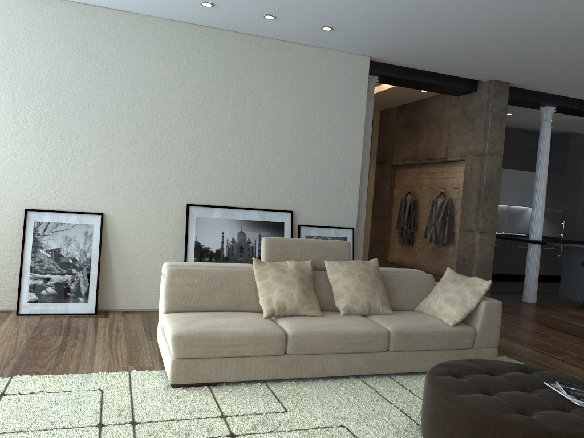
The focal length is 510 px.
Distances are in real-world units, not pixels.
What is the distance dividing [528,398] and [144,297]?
12.6 ft

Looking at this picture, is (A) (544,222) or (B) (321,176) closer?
(B) (321,176)

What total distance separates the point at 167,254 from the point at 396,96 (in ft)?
14.9

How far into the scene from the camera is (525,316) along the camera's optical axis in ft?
21.1

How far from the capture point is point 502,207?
10.5 m

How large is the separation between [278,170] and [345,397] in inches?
117

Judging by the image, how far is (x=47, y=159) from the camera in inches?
191

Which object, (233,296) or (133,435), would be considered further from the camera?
(233,296)

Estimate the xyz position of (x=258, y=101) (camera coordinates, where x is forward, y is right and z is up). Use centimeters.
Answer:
(550, -36, 128)

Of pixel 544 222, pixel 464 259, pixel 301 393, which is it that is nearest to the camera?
pixel 301 393

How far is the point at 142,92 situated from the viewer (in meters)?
5.10

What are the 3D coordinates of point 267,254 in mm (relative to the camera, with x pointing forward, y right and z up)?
(4071, -200, -282)

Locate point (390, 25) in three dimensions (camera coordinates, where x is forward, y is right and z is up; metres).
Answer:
(4.84, 0.95, 1.85)

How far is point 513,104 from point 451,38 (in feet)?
9.38

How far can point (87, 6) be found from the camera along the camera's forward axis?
16.0 feet

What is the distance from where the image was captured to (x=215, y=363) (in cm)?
326

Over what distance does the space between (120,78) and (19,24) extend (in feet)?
3.24

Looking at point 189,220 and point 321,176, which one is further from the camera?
point 321,176

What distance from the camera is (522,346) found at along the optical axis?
16.3 feet

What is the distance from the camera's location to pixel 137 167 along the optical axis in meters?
5.13

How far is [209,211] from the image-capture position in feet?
17.6

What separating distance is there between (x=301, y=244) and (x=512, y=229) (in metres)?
7.87

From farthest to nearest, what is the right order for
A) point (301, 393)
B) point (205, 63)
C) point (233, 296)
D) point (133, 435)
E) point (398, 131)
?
point (398, 131), point (205, 63), point (233, 296), point (301, 393), point (133, 435)
